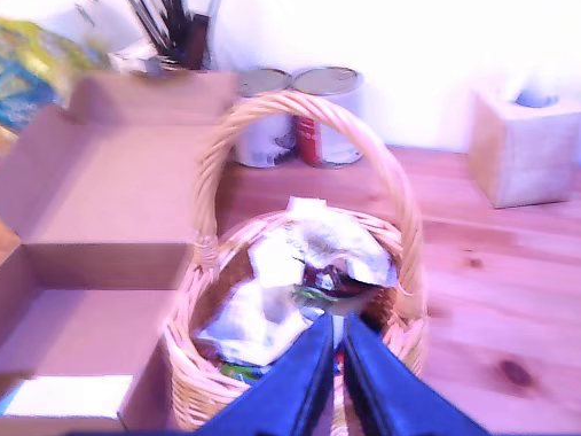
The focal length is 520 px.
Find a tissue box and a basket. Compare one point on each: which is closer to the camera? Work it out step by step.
Tissue box: pixel (525, 142), depth ~ 61.5 cm
Basket: pixel (186, 367), depth ~ 32.9 cm
Compare the depths: 32.9 < 61.5
Closer: basket
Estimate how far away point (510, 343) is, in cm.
48.5
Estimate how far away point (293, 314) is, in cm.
37.8
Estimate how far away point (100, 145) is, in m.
0.64
